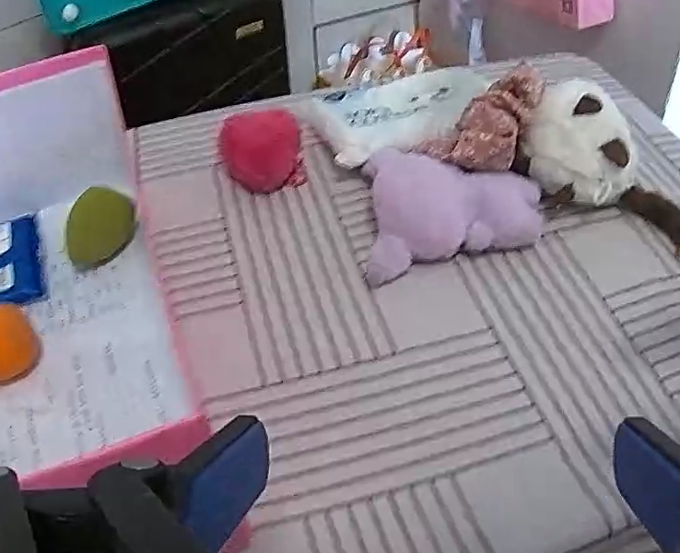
the spot at (123,327) depth estimate - 373 mm
depth of the spot at (96,300) - 389 mm
line length the spot at (123,327) to the spot at (0,111) - 160 mm
